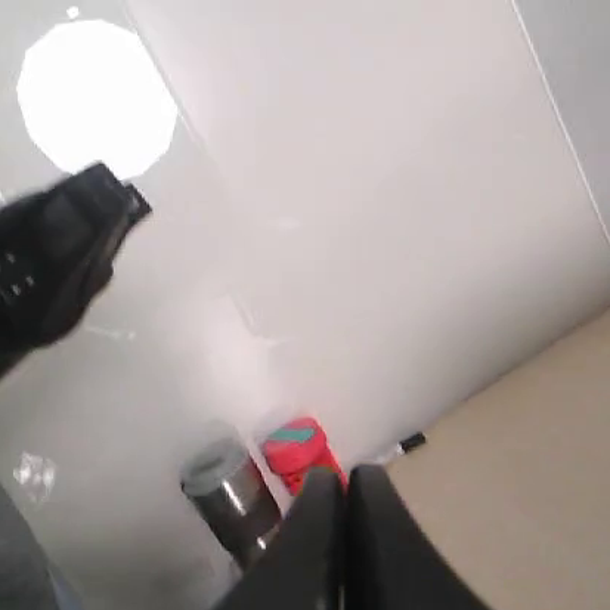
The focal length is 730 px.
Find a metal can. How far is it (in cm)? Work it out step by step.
Pixel: (229, 495)
Opposite edges: (205, 521), (263, 480)
Apparent span = √((263 - 205)² + (521 - 480)²) = 71 px
Real span ≈ 8.7 cm
Depth = focal length × real span / apparent span = 730 × 8.7 / 71 = 89.5 cm
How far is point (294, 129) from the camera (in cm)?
93.3
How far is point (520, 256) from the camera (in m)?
1.08
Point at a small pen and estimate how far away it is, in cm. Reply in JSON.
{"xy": [408, 440], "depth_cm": 105.4}
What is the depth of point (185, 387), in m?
0.95
